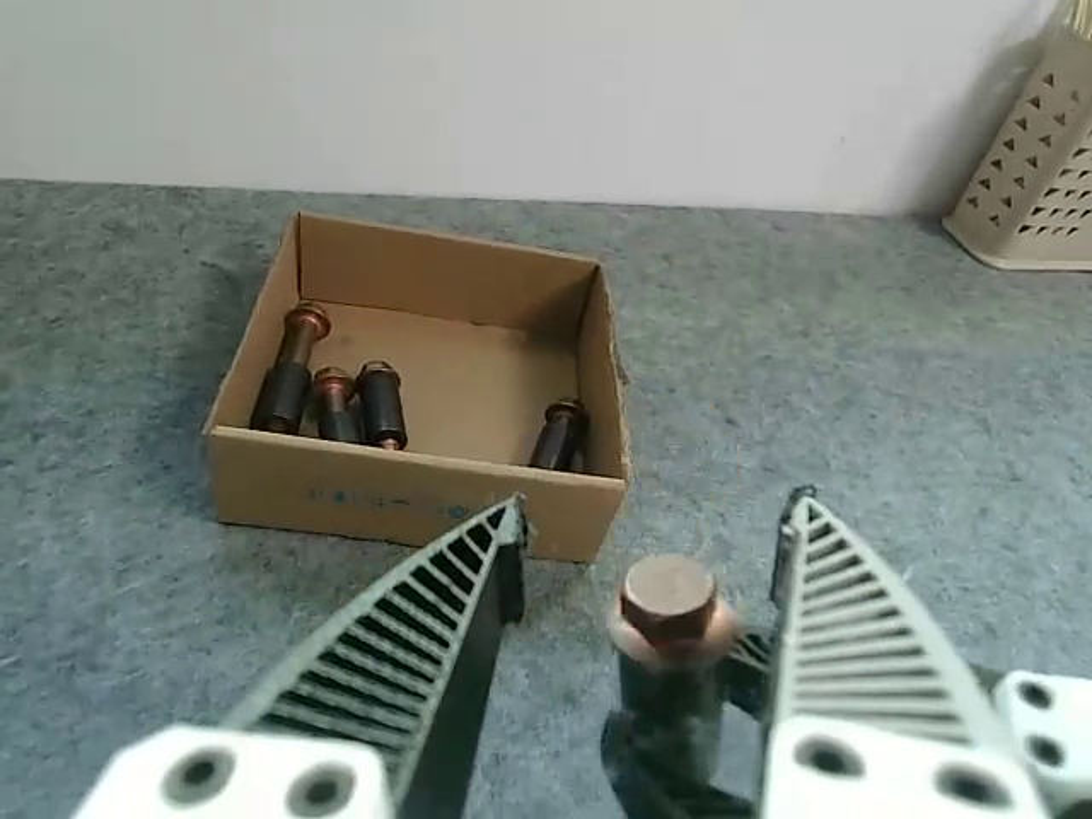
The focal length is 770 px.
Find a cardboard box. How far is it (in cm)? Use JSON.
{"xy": [490, 328], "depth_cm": 41.4}
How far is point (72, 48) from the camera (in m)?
0.388
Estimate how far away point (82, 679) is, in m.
0.246
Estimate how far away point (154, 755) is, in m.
0.075
